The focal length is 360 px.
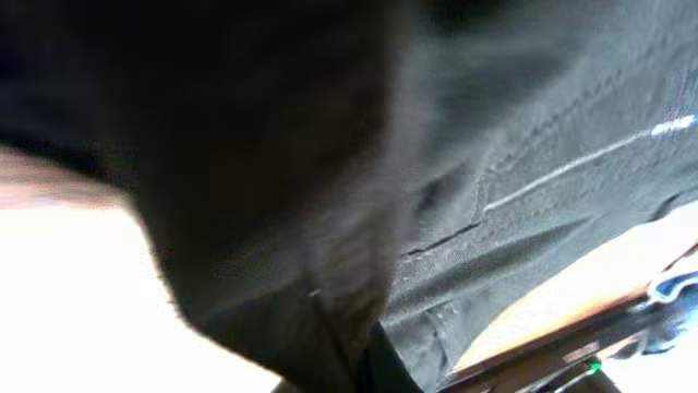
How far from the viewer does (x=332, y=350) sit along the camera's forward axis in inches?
2.65

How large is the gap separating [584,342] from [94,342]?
371 mm

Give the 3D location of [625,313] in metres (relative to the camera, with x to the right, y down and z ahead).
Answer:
(0.275, 0.116, 0.350)

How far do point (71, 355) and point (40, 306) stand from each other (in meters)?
0.021

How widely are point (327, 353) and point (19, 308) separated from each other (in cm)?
6.8

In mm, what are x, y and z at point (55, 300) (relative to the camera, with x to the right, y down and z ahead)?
(-66, 23, 78)

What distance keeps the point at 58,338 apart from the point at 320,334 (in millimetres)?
66

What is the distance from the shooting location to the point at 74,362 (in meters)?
0.093

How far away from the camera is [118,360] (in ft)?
0.322

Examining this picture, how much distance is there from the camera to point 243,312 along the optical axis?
9.9 centimetres

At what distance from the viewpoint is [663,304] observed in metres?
0.363

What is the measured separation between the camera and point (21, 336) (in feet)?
0.267

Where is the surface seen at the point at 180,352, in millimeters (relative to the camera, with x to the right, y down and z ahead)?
(-50, 46, 105)

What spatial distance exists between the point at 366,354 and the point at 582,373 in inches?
13.05

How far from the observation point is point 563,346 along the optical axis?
30.8cm

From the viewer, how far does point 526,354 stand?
11.78 inches

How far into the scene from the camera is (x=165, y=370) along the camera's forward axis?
4.33 inches
